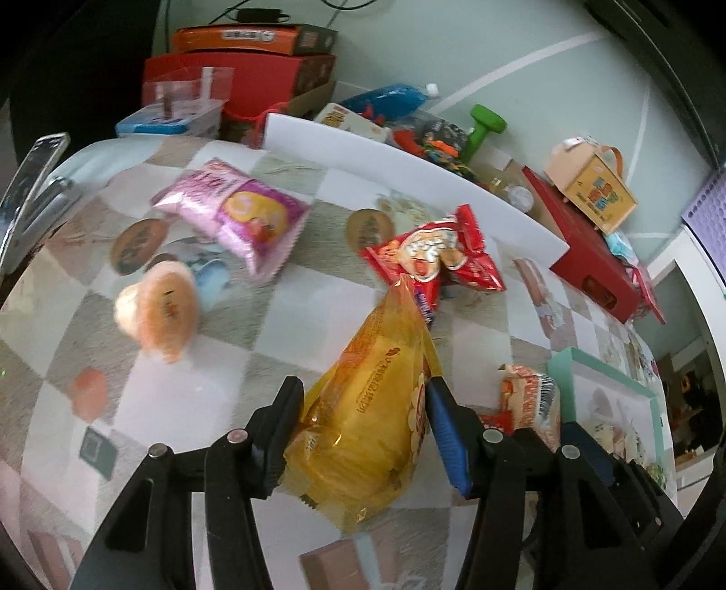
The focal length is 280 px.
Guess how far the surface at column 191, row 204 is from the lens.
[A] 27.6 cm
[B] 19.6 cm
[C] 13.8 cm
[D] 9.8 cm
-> C
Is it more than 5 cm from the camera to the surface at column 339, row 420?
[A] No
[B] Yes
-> B
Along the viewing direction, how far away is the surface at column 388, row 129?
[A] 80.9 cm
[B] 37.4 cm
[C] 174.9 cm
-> B
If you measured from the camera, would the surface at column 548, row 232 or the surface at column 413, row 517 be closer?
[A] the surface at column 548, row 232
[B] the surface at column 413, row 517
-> B
